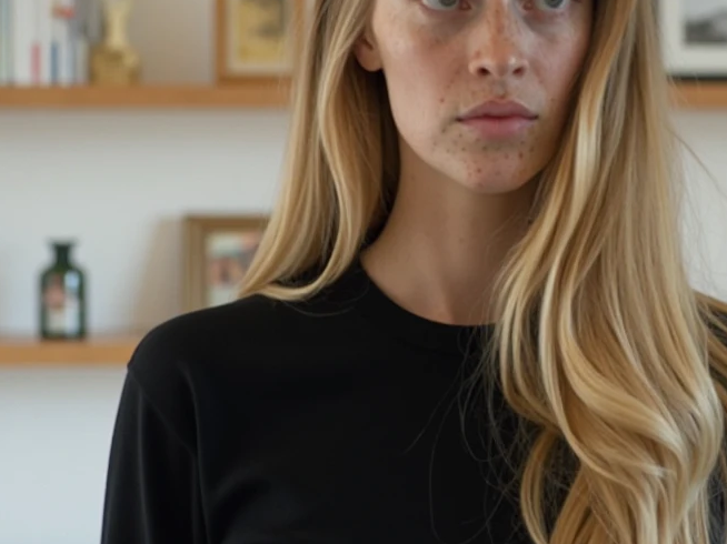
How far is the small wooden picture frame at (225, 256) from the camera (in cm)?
315.6
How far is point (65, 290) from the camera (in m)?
3.045
